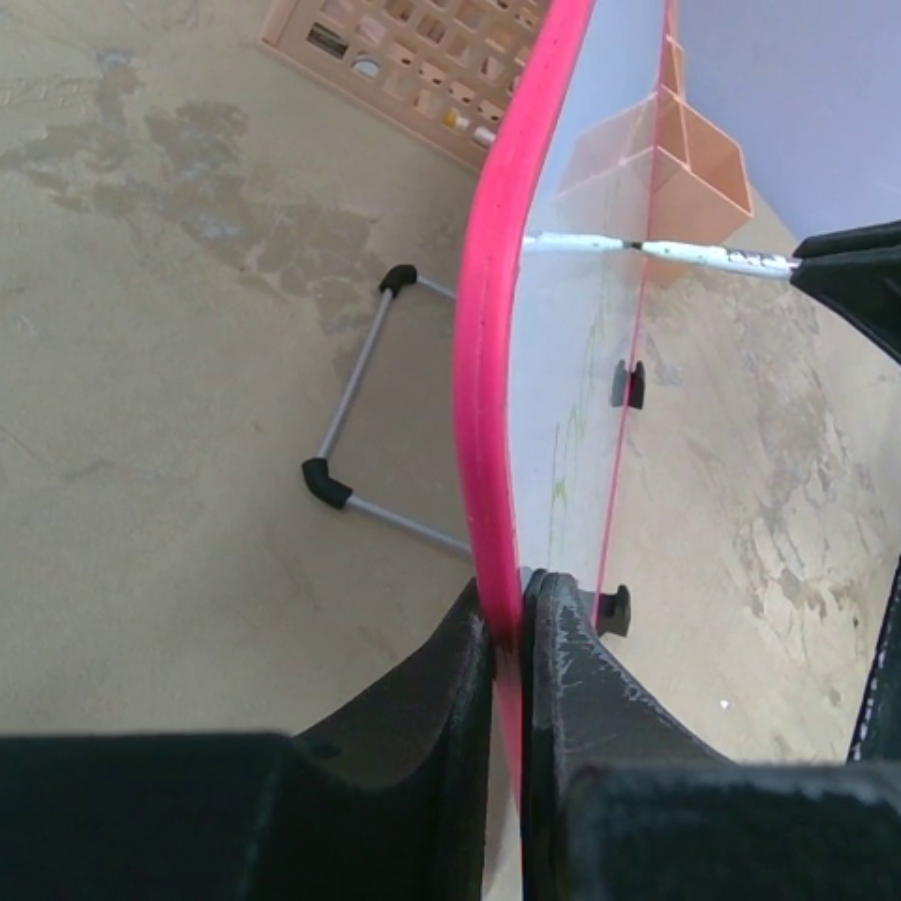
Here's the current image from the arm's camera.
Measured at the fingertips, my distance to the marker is 9.8 inches.
